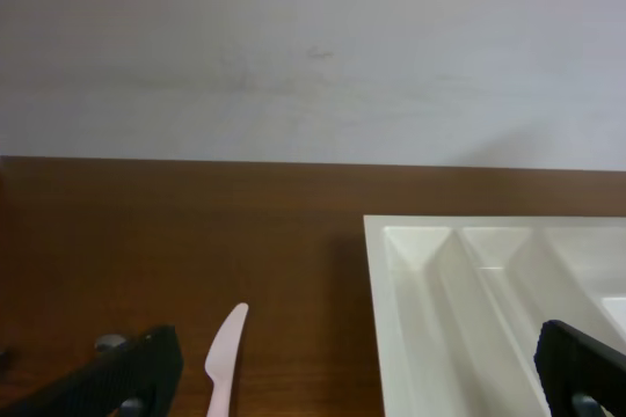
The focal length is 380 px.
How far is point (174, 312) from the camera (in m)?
0.321
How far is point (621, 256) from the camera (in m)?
0.398
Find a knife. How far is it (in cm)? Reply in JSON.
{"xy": [223, 353], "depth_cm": 28.3}
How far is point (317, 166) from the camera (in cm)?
60.2
